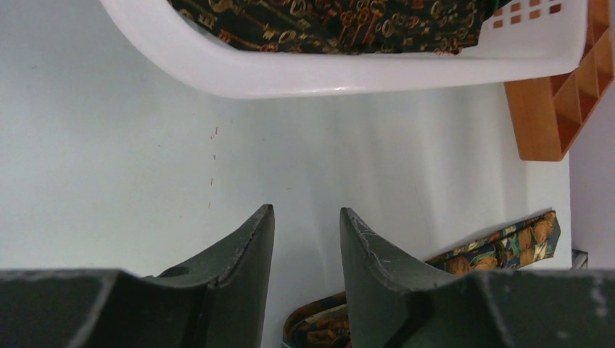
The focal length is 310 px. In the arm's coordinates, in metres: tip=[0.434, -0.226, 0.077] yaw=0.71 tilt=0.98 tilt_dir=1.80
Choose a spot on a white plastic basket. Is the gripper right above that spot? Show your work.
White plastic basket: pixel (530, 48)
Spot straight below the gripper: (246, 197)
Gap right in the picture ≈ 0.224 m
Gap up in the picture ≈ 0.120 m
Picture right, in the arm's axes = (cos(yaw), sin(yaw)) = (cos(0.71), sin(0.71)) = (0.758, 0.652)
Picture up, in the arm's axes = (-sin(yaw), cos(yaw)) = (-0.652, 0.758)
Move = gap right * picture right + gap up * picture up = 0.224 * (0.758, 0.652) + 0.120 * (-0.652, 0.758) = (0.092, 0.237) m
Target = tip + move = (0.434, -0.226) + (0.092, 0.237) = (0.526, 0.011) m
Length of the move = sqrt(0.092^2 + 0.237^2) = 0.254 m
Lined up (within 0.02 m)? 0.254 >= 0.02, so no
